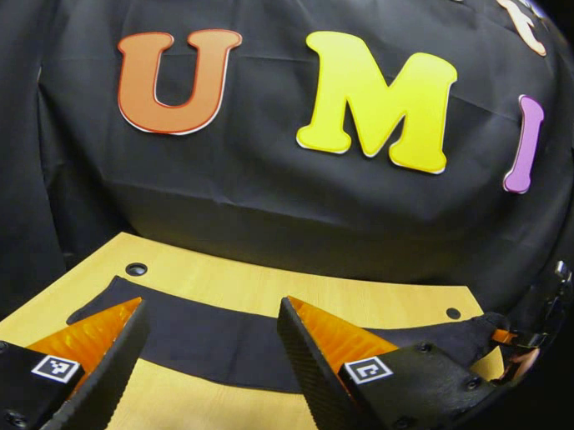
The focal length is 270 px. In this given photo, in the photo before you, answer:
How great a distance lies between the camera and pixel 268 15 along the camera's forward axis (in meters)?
0.45

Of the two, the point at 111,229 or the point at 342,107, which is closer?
the point at 342,107

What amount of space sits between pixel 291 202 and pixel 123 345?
505mm

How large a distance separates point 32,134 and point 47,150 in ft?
0.25

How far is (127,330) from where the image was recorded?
98 mm

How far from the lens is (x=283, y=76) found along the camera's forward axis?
0.49m

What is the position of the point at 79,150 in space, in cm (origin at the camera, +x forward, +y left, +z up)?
(53.5, 54.4, 19.4)

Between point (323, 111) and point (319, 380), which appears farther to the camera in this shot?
point (323, 111)

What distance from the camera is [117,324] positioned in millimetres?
100

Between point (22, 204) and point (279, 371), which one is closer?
point (279, 371)

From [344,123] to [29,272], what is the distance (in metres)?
1.01

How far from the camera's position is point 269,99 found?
0.51 m

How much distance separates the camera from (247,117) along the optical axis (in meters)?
0.52

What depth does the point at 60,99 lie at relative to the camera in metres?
0.46

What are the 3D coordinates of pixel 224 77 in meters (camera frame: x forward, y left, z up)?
(0.496, 0.119, 0.339)

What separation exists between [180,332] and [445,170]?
678 millimetres

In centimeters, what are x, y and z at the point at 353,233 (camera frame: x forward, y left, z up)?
(60.2, -15.4, -4.9)

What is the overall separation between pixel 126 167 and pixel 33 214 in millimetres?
366

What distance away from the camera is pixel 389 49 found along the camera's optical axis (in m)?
0.47

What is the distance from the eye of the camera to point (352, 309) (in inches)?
24.41

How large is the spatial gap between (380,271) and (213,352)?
0.48m
